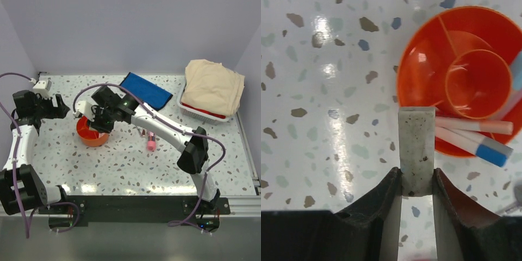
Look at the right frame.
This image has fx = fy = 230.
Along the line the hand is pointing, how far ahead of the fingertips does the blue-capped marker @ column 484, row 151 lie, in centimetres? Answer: About 6.0 cm, forward only.
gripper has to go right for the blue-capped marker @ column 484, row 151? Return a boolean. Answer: true
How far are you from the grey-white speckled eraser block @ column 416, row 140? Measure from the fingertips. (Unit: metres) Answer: It's 0.029 m.
